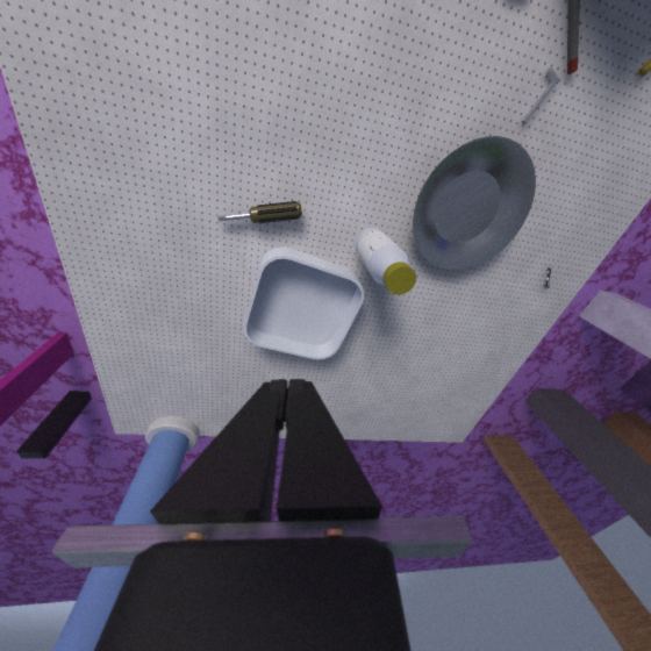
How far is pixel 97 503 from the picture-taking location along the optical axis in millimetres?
1966

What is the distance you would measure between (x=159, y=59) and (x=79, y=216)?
186 millimetres

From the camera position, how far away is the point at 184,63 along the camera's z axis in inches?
9.96

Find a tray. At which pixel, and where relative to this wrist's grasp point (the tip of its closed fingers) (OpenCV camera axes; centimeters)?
[301, 303], offset (-1.9, -5.8, 28.0)

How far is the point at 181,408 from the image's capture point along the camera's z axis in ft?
1.628

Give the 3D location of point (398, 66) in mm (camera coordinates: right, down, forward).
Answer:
(72, -257, 271)

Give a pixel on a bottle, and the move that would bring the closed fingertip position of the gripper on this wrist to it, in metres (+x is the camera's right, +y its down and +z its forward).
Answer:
(385, 260), offset (0.078, -0.093, 0.156)

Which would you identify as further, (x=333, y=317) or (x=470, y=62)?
(x=333, y=317)

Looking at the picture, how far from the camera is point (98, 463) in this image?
171.8 centimetres

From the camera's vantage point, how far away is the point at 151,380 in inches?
17.83

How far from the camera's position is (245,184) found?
312 millimetres

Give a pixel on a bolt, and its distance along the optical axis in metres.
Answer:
[548,278], 0.425 metres

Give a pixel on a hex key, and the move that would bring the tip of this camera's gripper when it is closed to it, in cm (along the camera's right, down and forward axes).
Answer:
(553,81), offset (25.8, -28.4, 16.6)

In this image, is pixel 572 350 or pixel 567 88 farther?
pixel 572 350

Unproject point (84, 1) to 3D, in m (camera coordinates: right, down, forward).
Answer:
(-0.200, -0.268, 0.226)

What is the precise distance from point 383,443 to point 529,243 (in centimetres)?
184.4

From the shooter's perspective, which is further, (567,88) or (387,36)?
(567,88)

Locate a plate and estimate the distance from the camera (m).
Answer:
(474,202), 0.350 m

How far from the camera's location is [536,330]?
1.611ft

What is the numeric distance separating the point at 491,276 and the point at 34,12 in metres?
0.561

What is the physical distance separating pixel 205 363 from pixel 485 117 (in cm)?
49.5

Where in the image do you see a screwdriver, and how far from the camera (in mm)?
(269, 213), 314 mm

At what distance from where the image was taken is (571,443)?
5.139 feet
